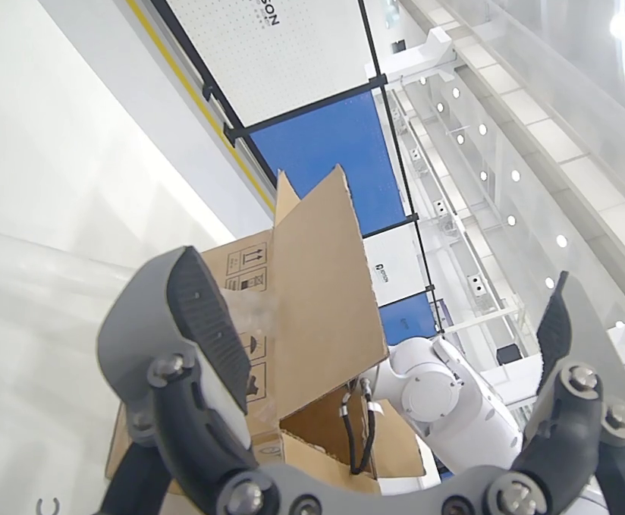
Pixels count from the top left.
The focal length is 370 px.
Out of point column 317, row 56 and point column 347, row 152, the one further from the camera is point column 347, row 152.
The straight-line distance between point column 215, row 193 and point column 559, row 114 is 5.74 metres.
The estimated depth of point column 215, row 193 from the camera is 2.21 metres.
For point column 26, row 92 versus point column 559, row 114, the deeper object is point column 559, row 114.
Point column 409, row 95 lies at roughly 7.88 metres from the camera.
